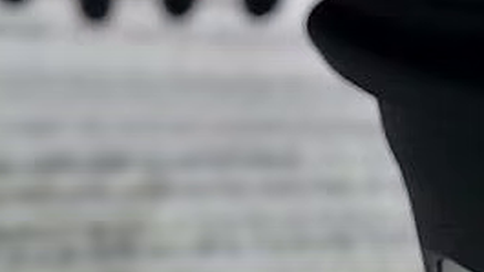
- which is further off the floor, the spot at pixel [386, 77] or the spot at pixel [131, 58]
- The spot at pixel [386, 77]
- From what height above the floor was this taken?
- ~24.2 cm
